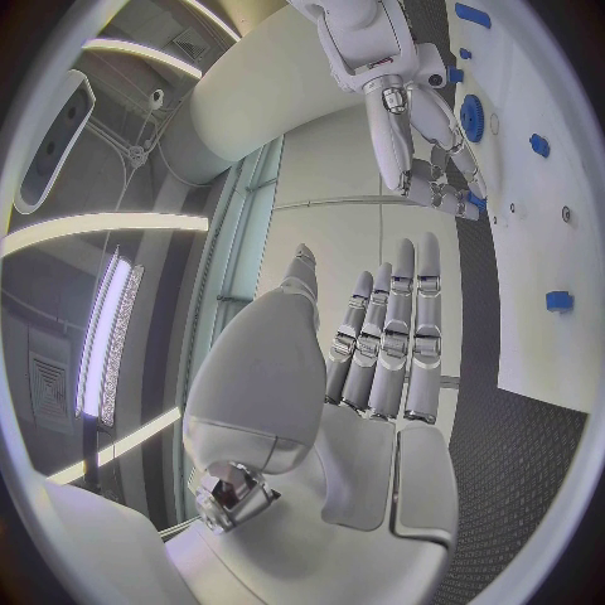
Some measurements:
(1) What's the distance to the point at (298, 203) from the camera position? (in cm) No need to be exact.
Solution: 131
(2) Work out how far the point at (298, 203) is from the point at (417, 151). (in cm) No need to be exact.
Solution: 101
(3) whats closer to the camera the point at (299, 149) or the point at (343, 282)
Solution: point at (343, 282)
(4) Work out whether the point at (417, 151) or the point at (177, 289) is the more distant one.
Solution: point at (177, 289)
